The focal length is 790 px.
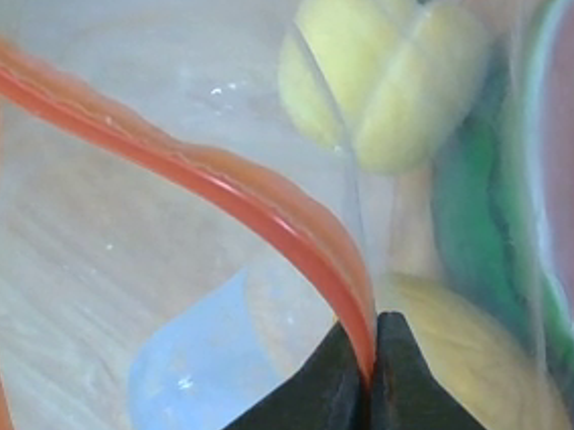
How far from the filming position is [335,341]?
4.98 inches

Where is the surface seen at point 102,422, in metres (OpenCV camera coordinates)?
(-0.086, 0.099, 0.389)

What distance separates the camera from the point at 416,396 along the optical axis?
0.10 metres

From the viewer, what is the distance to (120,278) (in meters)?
0.38

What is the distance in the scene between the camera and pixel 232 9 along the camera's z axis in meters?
0.37

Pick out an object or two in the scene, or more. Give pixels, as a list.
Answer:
- orange-red zipper [128,134]
- clear zip-top bag [173,11]

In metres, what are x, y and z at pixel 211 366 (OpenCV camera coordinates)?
(-0.033, 0.069, 0.367)

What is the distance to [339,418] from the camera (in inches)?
3.68

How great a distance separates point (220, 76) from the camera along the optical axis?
0.38 metres

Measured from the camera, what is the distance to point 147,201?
37.9 cm

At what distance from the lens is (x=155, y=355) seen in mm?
377

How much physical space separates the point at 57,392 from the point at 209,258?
0.10 m
